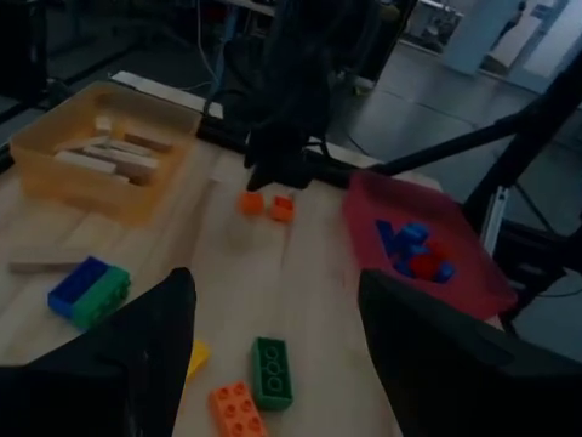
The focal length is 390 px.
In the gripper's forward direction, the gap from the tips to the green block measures 0.212 m.
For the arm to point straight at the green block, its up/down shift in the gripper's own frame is 0.208 m down.
